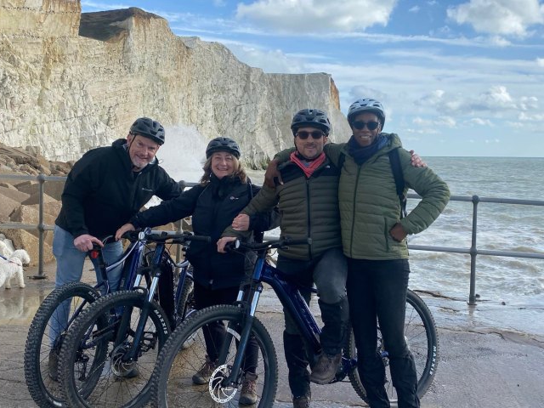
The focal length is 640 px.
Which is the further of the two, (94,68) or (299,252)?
(94,68)

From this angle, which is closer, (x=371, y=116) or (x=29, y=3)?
(x=371, y=116)

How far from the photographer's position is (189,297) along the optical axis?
4511mm

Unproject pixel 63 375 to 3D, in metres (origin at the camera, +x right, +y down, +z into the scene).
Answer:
(-1.08, 0.89, 3.35)

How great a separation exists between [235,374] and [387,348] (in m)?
0.86

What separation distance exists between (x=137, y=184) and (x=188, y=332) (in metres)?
1.47

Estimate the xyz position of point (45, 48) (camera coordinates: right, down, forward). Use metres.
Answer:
(-11.92, -8.17, 33.96)

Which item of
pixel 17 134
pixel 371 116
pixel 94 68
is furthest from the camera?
pixel 94 68

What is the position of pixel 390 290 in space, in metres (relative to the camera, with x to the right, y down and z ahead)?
(0.64, 0.47, 3.46)

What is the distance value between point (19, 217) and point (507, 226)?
15.4m

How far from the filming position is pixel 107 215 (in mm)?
4291

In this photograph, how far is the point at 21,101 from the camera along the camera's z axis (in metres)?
31.1

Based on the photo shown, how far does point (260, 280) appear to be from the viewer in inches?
137

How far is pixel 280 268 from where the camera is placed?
3759 millimetres

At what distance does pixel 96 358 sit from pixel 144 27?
4294cm

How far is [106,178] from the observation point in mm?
4193

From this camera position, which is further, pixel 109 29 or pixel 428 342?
pixel 109 29

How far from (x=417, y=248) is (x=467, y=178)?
59.0m

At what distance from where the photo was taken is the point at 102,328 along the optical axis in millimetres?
3613

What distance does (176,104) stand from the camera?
51094 millimetres

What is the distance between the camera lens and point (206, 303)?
4.13 meters

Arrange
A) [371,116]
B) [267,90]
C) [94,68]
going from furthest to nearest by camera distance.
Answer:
[267,90]
[94,68]
[371,116]

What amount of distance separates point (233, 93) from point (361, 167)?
60.4 meters
